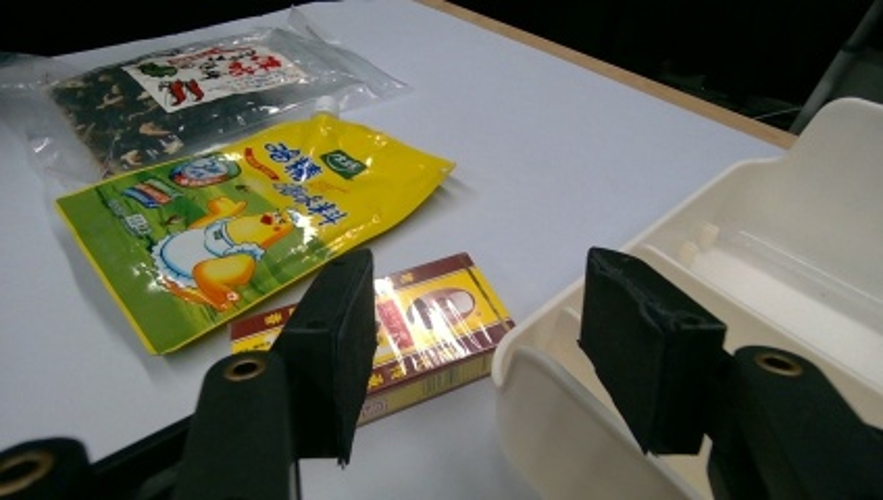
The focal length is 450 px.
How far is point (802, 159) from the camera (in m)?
0.241
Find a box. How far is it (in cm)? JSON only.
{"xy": [446, 321], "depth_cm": 20.7}
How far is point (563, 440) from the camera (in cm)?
13.1
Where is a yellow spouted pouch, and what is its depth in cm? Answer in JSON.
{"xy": [203, 230], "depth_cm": 25.2}
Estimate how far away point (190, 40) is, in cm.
49.0
